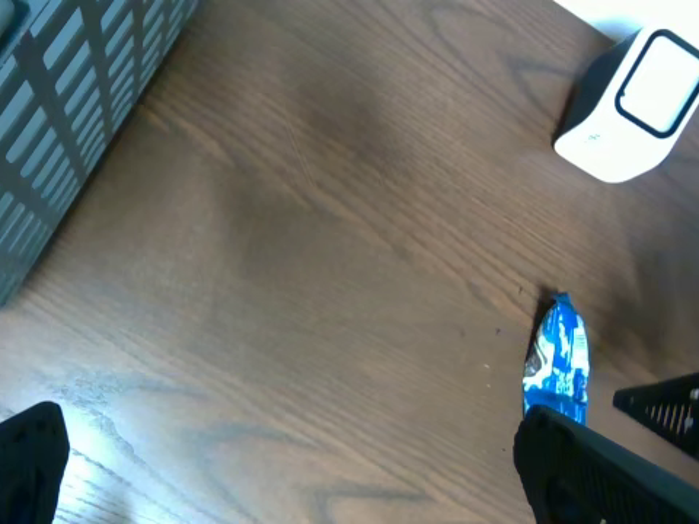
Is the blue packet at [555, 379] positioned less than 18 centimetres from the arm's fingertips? No.
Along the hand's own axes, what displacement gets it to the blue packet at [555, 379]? Right 24.8 centimetres / down 21.7 centimetres / forward 27.4 centimetres.
